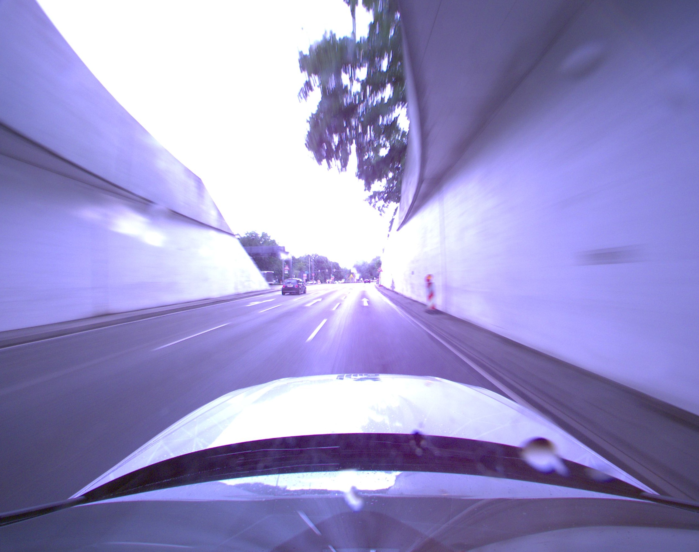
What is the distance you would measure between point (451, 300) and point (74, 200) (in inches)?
530

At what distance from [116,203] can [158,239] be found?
255cm

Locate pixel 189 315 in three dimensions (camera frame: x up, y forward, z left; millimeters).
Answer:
(-1539, 10001, 6318)

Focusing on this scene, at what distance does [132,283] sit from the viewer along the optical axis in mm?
11353

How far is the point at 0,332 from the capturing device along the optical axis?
6.20 meters

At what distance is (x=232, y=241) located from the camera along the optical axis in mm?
20887

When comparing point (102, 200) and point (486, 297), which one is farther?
point (102, 200)

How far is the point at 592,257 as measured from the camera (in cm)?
359

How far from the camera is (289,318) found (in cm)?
940

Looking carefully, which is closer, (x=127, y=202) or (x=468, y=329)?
(x=468, y=329)

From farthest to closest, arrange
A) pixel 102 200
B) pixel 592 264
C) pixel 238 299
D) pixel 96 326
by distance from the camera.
pixel 238 299 → pixel 102 200 → pixel 96 326 → pixel 592 264

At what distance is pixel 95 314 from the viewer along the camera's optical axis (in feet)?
29.6

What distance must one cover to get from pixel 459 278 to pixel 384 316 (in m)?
3.17

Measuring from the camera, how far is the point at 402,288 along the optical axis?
19.2 metres

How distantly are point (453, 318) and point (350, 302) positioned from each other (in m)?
7.47

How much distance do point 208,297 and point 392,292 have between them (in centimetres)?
1400

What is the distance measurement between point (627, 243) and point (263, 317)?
938 cm

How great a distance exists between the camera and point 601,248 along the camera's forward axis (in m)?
3.49

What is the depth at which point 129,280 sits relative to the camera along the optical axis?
11.2m

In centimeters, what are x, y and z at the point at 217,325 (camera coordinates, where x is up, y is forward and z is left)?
(-154, 788, 411)

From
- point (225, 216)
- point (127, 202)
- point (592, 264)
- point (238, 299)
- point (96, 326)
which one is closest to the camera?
point (592, 264)

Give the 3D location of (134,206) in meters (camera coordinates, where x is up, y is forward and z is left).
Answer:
(2.93, 11.49, 9.67)

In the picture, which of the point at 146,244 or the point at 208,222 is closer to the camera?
the point at 146,244
